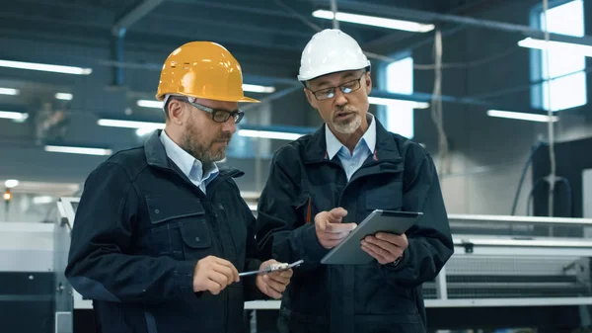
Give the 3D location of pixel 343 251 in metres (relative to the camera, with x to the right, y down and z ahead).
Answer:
(0.11, 0.20, 1.73)

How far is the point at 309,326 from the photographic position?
201 cm

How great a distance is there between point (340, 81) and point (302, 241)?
49 cm

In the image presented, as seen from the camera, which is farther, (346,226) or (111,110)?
(111,110)

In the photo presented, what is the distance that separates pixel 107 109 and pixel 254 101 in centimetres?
861

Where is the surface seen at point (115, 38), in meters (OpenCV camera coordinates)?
(-2.44, -1.74, 10.01)

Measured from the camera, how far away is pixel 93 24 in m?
9.92

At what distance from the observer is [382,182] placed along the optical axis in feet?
6.60

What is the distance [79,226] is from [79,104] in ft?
28.7

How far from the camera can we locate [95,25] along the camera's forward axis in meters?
9.95

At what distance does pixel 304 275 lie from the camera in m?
2.05

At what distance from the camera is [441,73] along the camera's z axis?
39.2 ft

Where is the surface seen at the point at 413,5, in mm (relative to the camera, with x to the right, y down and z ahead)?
(1709, -2331, 10688)

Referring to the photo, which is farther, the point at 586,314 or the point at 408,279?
the point at 586,314

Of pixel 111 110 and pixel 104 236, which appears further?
pixel 111 110

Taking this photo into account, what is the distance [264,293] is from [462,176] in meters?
9.68

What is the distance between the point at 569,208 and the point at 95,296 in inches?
151

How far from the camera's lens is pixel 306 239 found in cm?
189

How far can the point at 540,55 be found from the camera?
408 inches

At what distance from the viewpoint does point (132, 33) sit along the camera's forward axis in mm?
10305

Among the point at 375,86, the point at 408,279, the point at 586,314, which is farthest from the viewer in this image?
the point at 375,86

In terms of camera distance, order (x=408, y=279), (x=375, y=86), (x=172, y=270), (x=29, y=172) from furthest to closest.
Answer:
(x=375, y=86)
(x=29, y=172)
(x=408, y=279)
(x=172, y=270)

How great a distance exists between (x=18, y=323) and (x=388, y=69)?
9761 millimetres
